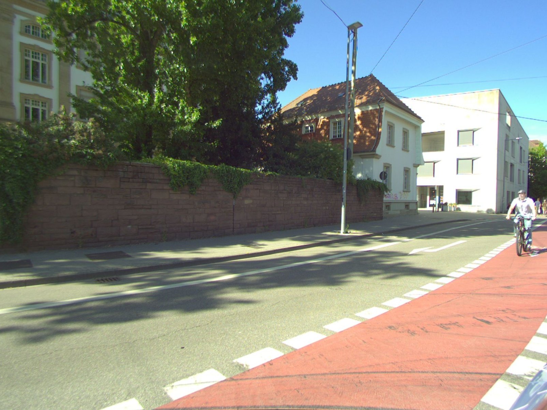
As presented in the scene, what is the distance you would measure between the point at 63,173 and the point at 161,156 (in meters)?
2.81

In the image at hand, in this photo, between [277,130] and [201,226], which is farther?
[277,130]

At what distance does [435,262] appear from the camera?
833 cm

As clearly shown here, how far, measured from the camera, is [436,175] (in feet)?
140

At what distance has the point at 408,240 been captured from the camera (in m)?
12.9

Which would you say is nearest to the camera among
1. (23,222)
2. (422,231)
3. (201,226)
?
(23,222)

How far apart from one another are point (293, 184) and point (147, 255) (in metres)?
8.22

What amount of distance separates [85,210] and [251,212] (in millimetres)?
5969

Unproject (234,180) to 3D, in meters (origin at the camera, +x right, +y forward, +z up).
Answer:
(-1.44, 12.66, 0.86)

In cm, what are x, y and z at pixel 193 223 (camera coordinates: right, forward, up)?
(-273, 1162, -63)

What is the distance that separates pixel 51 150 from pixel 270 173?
306 inches

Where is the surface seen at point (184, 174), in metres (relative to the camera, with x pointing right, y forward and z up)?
(-2.91, 11.13, 0.96)

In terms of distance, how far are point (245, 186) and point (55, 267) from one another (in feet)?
23.9

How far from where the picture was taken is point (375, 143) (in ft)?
75.6

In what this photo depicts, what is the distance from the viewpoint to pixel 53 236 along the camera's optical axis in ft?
29.4

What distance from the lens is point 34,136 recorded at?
9092 millimetres

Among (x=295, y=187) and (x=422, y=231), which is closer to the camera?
(x=295, y=187)

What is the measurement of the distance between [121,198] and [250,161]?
8.96 meters

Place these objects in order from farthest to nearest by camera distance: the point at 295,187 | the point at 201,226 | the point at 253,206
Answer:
the point at 295,187 → the point at 253,206 → the point at 201,226

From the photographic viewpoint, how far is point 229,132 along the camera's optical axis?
622 inches

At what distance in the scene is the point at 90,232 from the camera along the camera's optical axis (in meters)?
9.48

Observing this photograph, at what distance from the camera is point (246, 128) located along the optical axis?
16.3 m

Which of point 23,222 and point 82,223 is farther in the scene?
point 82,223
